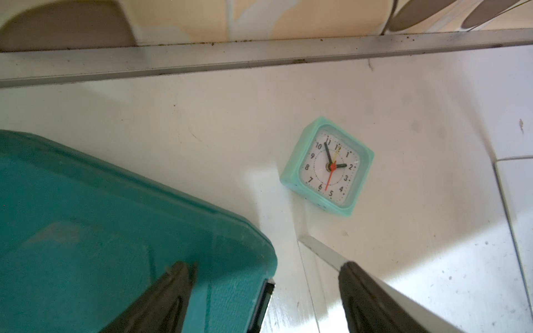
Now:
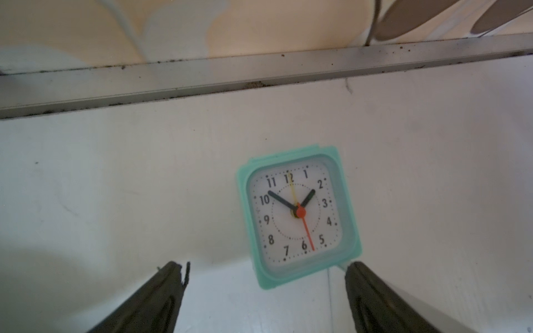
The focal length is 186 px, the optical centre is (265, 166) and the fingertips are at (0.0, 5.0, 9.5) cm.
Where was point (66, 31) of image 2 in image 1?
[192, 17]
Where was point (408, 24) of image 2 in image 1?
[415, 19]
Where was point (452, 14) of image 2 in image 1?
[448, 12]
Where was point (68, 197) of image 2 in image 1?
[194, 129]
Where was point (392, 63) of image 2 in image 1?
[399, 49]
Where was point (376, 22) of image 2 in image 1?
[391, 16]
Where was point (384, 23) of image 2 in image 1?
[397, 18]
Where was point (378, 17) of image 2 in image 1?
[394, 13]
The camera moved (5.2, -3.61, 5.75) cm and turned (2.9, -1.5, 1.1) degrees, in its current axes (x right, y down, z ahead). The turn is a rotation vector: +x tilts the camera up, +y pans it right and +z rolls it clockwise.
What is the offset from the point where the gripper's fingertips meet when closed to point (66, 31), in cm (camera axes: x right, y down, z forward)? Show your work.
In image 1: (192, 17)
Lens distortion: small
Corrected for the turn = (192, 17) rotated by (-2.9, 1.5, -1.1) degrees = (198, 34)
Disparity in x = 198 − 66 = 132 px
Pixels from centre = 198 − 265 = -67 px
Depth = (focal length × move right − pixels from centre × move ahead) / disparity = (186 × 5.2 − (-67) × 5.75) / 132 = (967.2 − (-385.25)) / 132 = 1352.45 / 132 = 10.2 cm
Right of the camera ≈ -11.0 cm
Down from the camera ≈ -7.0 cm
Offset = (right, down, depth) − fingertips = (-11.0, -7.0, 10.2) − (0.0, 5.0, 9.5) = (-11.0, -12.0, 0.7) cm
If I closed now, would that point be between the fingertips? no
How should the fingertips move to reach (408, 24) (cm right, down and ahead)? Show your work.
In image 1: (415, 19)
Lens distortion: small
Corrected for the turn = (415, 19) rotated by (-2.9, 1.5, -1.1) degrees = (414, 28)
Disparity in x = 414 − 408 = 6 px, too small to triangulate
Depth by eye ≈ 16.8 cm
Right of the camera ≈ 13.0 cm
Down from the camera ≈ -12.0 cm
Offset = (right, down, depth) − fingertips = (13.0, -12.0, 16.8) − (0.0, 5.0, 9.5) = (13.0, -17.0, 7.3) cm
If I closed now, would that point be between the fingertips? no
